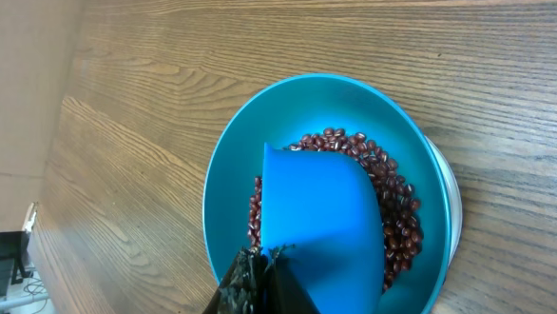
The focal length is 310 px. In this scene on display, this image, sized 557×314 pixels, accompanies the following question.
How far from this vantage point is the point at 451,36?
0.777 ft

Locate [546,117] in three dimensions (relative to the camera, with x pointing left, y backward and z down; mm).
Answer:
(-170, -199, -25)

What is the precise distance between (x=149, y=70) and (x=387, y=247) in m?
0.456

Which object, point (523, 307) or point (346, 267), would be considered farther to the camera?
point (523, 307)

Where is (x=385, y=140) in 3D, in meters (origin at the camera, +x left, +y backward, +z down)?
(-0.073, -0.212, -0.011)

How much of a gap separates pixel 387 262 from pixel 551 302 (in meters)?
0.096

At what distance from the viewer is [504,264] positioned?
204 mm

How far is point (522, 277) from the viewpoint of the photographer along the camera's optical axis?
198 millimetres

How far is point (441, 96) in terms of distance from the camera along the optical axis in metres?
0.237

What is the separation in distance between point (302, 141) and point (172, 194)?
25.1cm

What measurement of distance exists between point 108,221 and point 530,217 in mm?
570

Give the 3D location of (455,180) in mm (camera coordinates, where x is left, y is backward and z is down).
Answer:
(-127, -224, 17)

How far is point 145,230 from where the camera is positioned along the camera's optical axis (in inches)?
18.00

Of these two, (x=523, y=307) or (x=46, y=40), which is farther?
(x=46, y=40)

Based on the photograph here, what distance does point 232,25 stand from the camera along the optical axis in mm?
389

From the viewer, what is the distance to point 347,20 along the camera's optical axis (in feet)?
0.959

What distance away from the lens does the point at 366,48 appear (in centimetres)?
27.7

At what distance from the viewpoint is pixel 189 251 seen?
0.392m

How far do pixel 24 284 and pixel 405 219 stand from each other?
12.371ft

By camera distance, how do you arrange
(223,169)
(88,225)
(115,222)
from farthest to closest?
(88,225)
(115,222)
(223,169)

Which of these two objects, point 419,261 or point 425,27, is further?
point 425,27

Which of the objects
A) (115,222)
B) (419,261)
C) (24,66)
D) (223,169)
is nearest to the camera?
(419,261)

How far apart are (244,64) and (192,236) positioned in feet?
0.737
